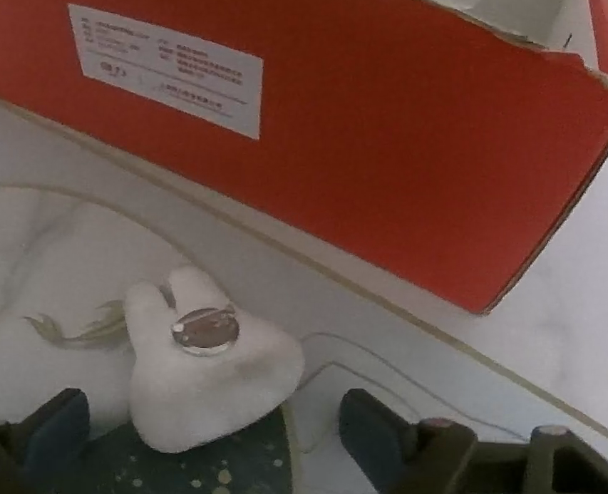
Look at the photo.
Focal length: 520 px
What depth does the camera see the spot at pixel (166, 35) at in centimeters?
16.0 cm
Can you tell me which is farther away, the spot at pixel (1, 403) or the spot at pixel (222, 175)?
The spot at pixel (222, 175)
How much is the distance from the spot at pixel (222, 175) to the spot at pixel (166, 35) in centimeters?
6.3 cm
